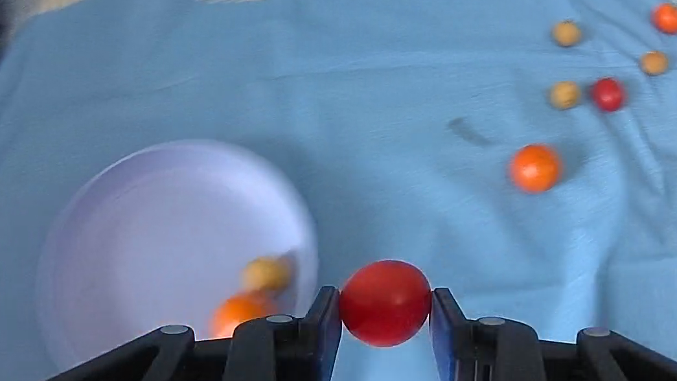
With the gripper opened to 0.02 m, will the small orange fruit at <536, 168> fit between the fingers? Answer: No
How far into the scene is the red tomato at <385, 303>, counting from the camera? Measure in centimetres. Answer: 13.0 cm
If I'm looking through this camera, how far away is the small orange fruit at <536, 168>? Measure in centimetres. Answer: 34.5 cm
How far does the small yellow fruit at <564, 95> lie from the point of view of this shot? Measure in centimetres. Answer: 39.5 cm
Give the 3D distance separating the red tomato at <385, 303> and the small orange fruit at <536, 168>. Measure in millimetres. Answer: 245 mm
